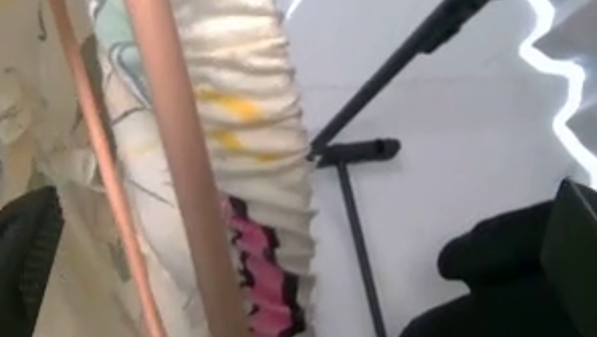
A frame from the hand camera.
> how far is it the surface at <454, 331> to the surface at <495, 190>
~0.66 m
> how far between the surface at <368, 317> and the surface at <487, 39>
~0.69 m
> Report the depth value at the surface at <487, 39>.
~1.50 m
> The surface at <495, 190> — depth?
~1.39 m
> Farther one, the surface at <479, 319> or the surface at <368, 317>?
the surface at <368, 317>
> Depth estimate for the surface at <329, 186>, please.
~1.30 m
